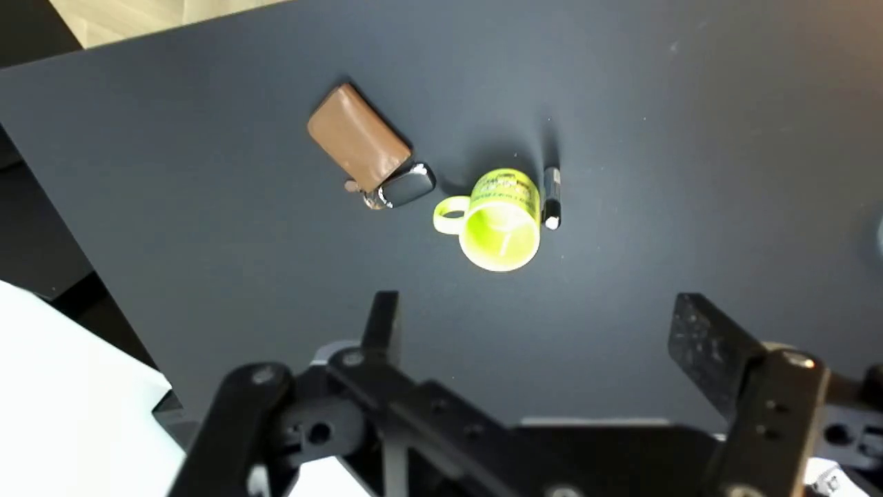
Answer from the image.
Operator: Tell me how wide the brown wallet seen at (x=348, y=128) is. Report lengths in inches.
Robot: ~3.0 in
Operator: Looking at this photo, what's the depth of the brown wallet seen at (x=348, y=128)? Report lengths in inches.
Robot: ~23.1 in
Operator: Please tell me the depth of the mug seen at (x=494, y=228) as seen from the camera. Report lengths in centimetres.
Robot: ~63.7 cm
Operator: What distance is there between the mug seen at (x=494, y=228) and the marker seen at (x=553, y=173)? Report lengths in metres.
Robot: ~0.106 m
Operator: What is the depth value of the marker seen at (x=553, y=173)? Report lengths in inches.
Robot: ~22.5 in
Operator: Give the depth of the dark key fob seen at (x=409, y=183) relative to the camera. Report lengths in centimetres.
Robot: ~62.5 cm
